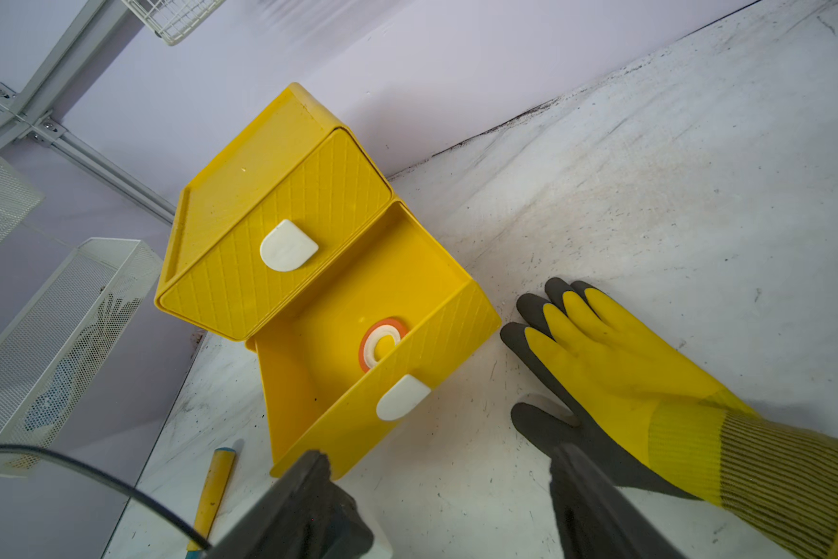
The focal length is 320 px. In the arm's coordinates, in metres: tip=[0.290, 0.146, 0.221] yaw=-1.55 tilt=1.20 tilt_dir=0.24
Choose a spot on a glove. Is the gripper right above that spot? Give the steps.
Glove: pixel (800, 482)
Going straight down, the gripper lands at: (575, 521)
Gap right in the image ≈ 0.121 m
Gap up in the image ≈ 0.009 m
Image right, in the arm's axes = (cos(yaw), sin(yaw)) = (cos(-1.55), sin(-1.55)) = (0.021, -1.000)
Image up, in the arm's axes = (-sin(yaw), cos(yaw)) = (1.000, 0.021)
Move = gap right × image right + gap up × image up = 0.121 × (0.021, -1.000) + 0.009 × (1.000, 0.021) = (0.012, -0.121) m
Goal = tip + move = (0.290, 0.146) + (0.012, -0.121) = (0.302, 0.025) m
Distance to move = √(0.012² + (-0.121)²) = 0.122 m
Lined up (within 0.02 m)? 0.122 ≥ 0.02, so no
